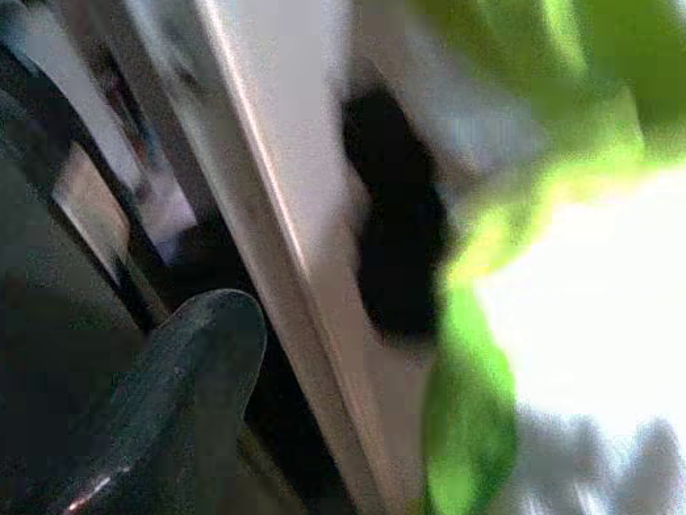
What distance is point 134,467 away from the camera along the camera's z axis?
6.2cm

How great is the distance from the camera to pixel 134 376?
7.0cm

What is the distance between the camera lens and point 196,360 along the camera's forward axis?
80 millimetres

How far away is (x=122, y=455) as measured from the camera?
0.202 feet

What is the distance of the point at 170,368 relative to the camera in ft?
0.233

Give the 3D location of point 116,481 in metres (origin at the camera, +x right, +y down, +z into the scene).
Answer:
(-0.025, 0.025, 0.059)

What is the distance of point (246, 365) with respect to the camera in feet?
0.324

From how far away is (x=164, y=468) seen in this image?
0.228 ft

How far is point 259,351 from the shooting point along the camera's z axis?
0.101m

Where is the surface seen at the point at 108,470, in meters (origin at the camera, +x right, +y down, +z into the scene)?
(-0.026, 0.023, 0.059)

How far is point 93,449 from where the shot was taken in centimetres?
6.0
